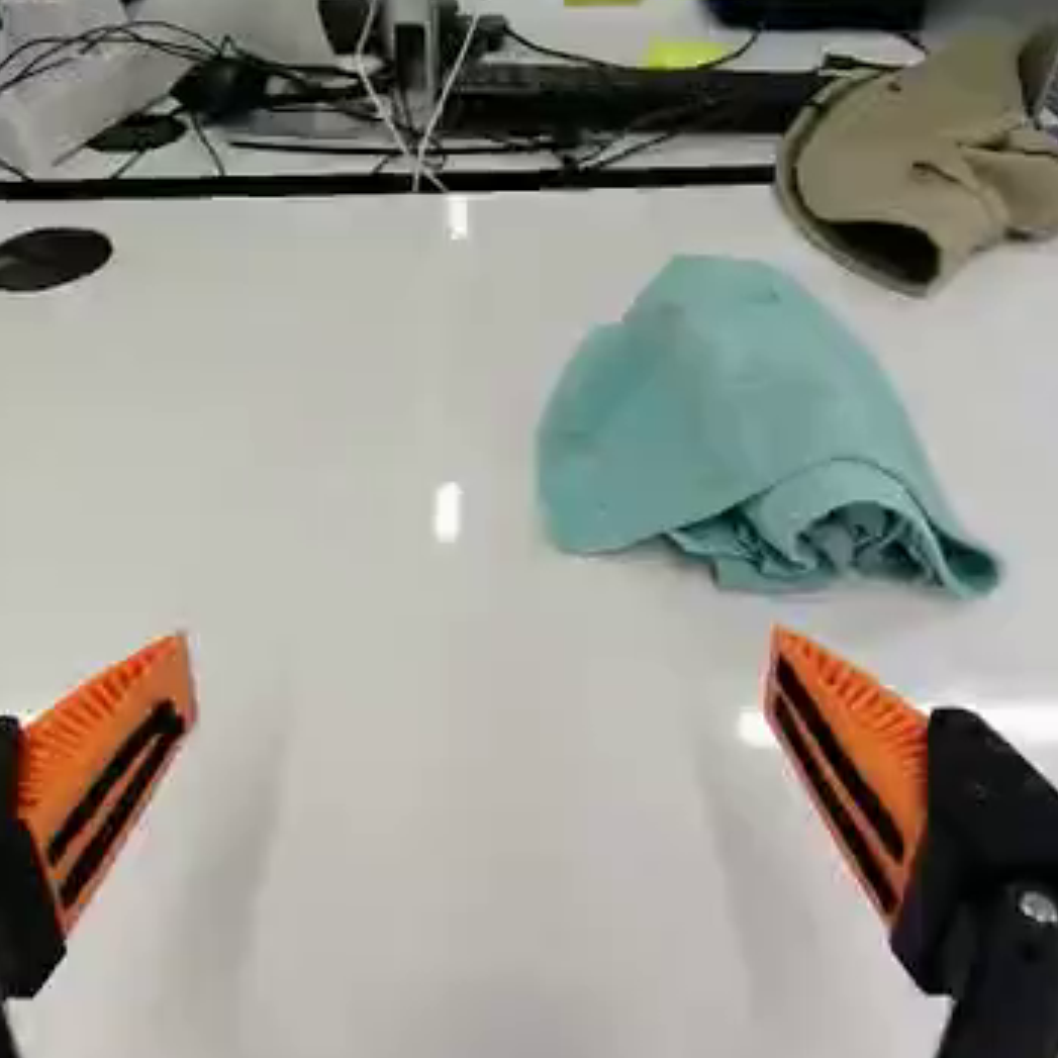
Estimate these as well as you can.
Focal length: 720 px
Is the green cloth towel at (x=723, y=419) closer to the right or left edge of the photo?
Right
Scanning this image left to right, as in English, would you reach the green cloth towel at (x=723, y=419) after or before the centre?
After
